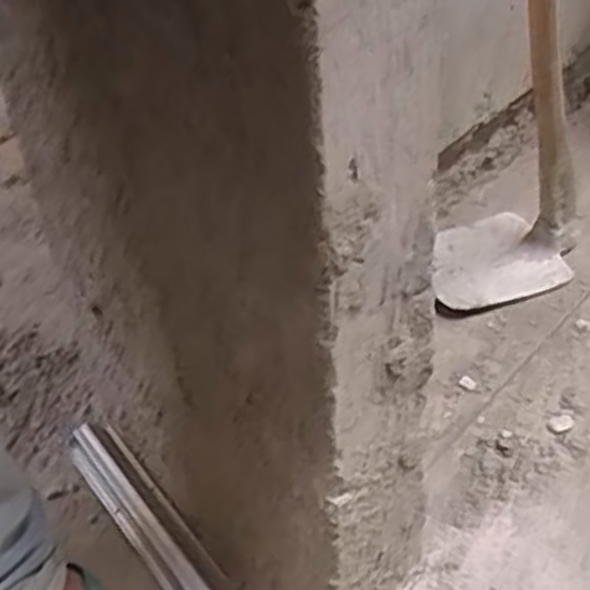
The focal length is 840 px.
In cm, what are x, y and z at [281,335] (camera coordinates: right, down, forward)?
(-0.9, 2.7, 57.9)

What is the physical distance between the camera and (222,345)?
0.662m

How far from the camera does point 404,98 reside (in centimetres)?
48.1

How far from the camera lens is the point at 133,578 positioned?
0.931 metres

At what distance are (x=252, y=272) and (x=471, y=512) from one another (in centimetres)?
51.4

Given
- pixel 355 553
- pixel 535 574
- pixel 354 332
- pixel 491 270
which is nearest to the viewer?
pixel 354 332

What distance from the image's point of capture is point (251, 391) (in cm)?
66.5

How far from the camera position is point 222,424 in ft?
2.416

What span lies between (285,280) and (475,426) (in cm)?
57.8

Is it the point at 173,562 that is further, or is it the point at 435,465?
the point at 435,465

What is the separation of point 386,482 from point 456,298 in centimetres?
51.3

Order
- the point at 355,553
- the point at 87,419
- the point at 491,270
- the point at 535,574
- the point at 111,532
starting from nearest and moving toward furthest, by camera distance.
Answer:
the point at 355,553 → the point at 535,574 → the point at 111,532 → the point at 87,419 → the point at 491,270

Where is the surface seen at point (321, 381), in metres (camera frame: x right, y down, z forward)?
(0.018, 0.058, 0.571)

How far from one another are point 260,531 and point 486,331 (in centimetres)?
49.0

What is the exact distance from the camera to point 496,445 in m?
1.015

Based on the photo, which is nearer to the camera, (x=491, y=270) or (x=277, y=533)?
(x=277, y=533)

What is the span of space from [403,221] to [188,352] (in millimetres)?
256

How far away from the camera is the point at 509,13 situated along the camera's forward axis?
1.069m

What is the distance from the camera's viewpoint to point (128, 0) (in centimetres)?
51.5

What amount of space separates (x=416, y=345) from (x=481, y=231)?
69.8 cm

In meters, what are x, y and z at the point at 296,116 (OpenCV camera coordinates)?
(0.001, -0.095, 0.440)

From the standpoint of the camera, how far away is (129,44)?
1.767ft

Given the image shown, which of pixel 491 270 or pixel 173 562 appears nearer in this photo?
pixel 173 562
